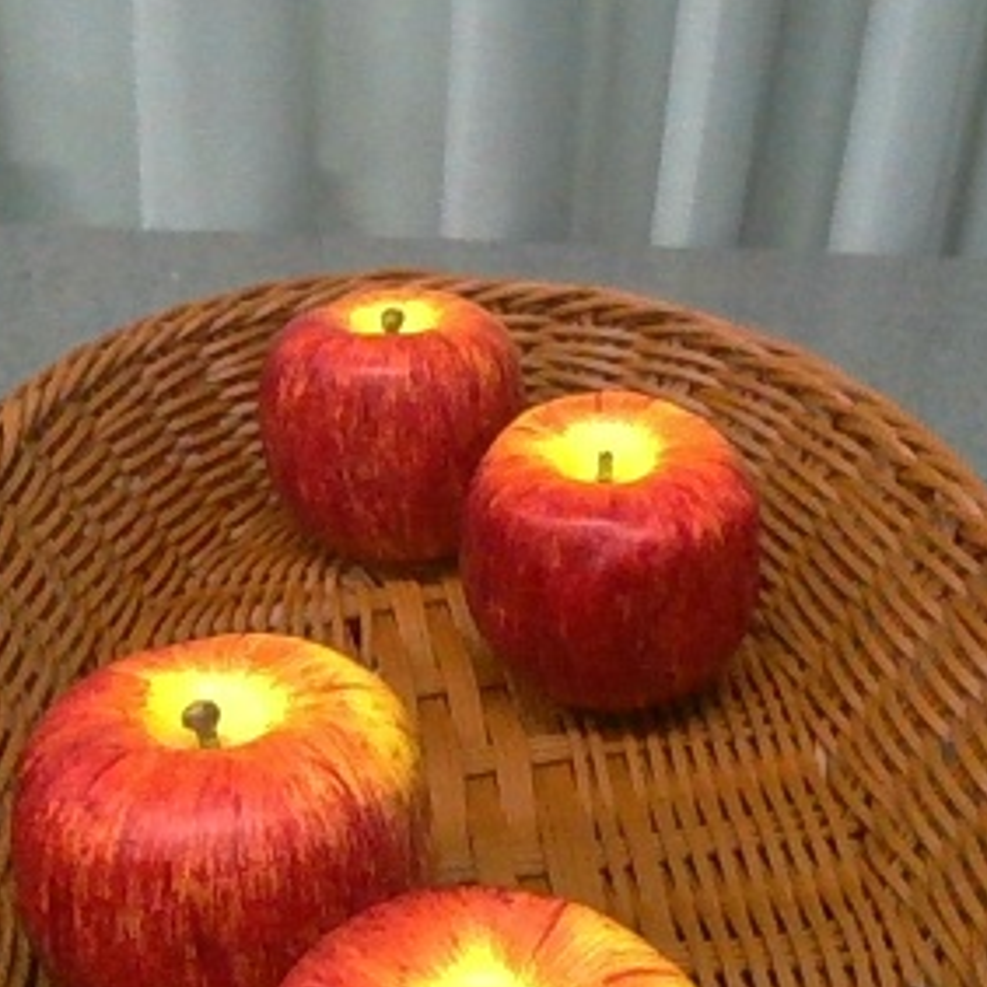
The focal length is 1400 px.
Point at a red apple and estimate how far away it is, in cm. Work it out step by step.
Position in the image: (390, 383)
Edge pixels: (390, 292), (390, 561)
Size in pixels = 561 − 292 = 269 px
Physical size ≈ 7.1 cm
Distance = focal length × physical size / size in pixels = 1400 × 7.1 / 269 = 37.0 cm
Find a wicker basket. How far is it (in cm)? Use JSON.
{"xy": [873, 838], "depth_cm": 29.3}
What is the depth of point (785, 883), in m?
0.286
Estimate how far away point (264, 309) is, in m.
0.411
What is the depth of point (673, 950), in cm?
27.1
